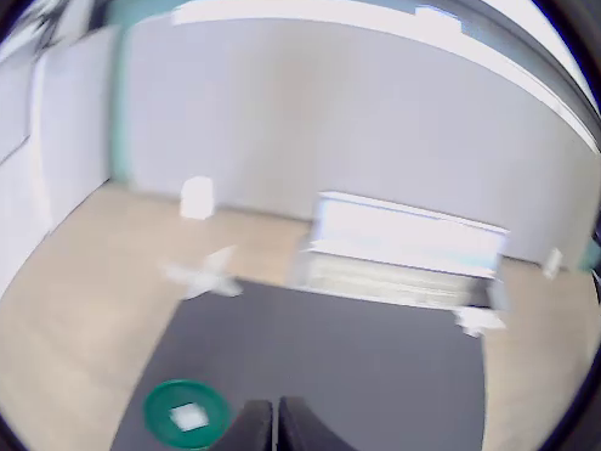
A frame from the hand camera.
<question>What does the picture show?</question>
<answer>A wrist camera view shows a dark mat taped to a light wooden surface, with a round green object near the gripper tips and pale panels behind.</answer>
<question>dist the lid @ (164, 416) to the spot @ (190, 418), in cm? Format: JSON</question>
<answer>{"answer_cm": 3}</answer>
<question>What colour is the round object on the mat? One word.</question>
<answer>Green</answer>
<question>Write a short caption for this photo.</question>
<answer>A round green object holding a small white piece sits on a dark mat.</answer>
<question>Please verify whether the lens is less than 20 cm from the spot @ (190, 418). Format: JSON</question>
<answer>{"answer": false}</answer>
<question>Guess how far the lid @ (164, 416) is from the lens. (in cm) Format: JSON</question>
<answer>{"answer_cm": 25}</answer>
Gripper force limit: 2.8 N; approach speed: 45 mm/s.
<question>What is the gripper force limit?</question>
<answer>2.8 N</answer>
